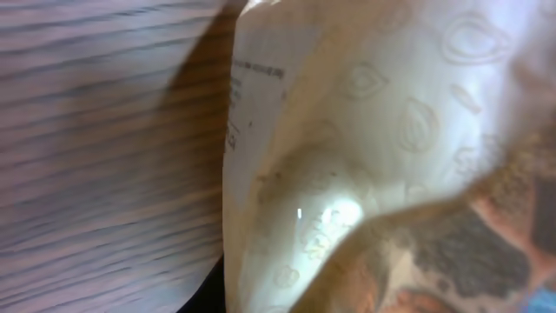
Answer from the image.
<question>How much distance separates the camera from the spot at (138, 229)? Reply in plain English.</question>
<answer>156 mm, roughly.</answer>
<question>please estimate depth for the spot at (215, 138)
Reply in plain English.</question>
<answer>168 mm, roughly.</answer>
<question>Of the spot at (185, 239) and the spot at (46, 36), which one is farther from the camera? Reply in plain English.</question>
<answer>The farther one is the spot at (185, 239).</answer>
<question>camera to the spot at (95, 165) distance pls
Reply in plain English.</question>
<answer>140 mm from the camera.</answer>
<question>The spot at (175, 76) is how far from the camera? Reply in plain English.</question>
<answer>It's roughly 150 mm from the lens.</answer>
